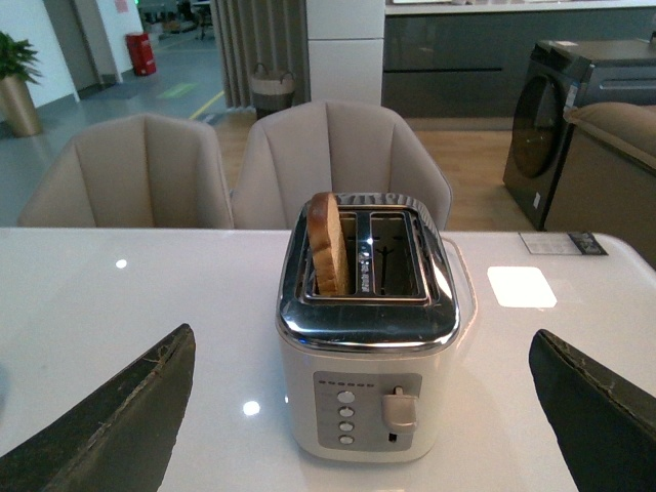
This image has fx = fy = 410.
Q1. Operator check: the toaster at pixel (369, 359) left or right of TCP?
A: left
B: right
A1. B

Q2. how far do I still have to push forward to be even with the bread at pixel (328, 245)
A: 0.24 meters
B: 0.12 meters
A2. A

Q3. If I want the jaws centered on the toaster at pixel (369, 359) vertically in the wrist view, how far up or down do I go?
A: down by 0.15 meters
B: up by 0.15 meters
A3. A

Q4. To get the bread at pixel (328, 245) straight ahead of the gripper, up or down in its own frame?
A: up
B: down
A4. B

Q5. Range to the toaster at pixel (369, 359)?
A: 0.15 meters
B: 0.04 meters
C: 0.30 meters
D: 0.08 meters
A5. C

